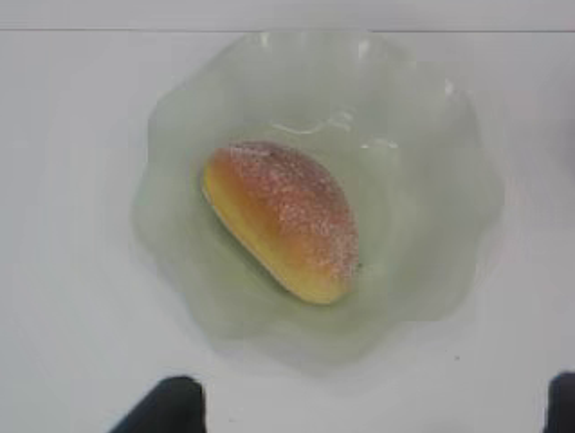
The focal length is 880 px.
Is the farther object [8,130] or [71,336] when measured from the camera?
[8,130]

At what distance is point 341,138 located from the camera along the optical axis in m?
0.593

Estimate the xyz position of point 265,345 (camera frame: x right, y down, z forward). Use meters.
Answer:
(-0.013, 0.079, 0.547)

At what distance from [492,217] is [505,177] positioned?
0.260ft

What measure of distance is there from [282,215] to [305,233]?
1.7cm

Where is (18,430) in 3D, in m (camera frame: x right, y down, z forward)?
(-0.153, 0.123, 0.528)

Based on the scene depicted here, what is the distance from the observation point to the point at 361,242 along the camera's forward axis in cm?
56.9

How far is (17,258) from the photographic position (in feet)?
1.863

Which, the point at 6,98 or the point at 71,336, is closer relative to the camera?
the point at 71,336

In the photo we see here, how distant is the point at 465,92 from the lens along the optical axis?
0.616 metres

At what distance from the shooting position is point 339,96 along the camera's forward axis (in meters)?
0.587

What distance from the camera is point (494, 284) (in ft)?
1.846

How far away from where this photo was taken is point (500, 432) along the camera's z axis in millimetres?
527

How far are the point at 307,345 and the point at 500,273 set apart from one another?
134 millimetres

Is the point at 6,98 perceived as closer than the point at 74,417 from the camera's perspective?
No

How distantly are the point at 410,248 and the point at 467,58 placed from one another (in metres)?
0.157

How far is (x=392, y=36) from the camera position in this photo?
24.90 inches

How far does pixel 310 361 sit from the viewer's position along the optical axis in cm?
54.3

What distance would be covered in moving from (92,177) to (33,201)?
0.039 m

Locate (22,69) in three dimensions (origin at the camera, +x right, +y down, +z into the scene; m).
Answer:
(-0.179, -0.100, 0.620)

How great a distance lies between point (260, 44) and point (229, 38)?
0.229ft
